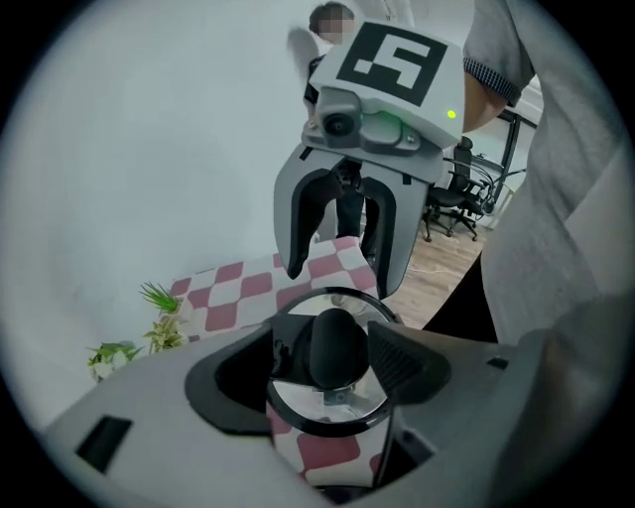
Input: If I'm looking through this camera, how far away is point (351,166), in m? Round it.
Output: In camera coordinates, point (351,166) has a depth of 0.12 m.
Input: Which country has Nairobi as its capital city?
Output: Nairobi is the capital city of Kenya.
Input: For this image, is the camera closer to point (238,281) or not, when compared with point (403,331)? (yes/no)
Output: No.
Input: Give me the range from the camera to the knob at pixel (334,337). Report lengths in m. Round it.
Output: The camera is separated from the knob at pixel (334,337) by 0.15 m.
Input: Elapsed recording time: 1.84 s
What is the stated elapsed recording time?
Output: 1.84 s
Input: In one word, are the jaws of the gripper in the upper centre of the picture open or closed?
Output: Open
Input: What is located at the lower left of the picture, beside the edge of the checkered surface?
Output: Green leafy plants
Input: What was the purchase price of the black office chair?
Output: The photo cannot show that.
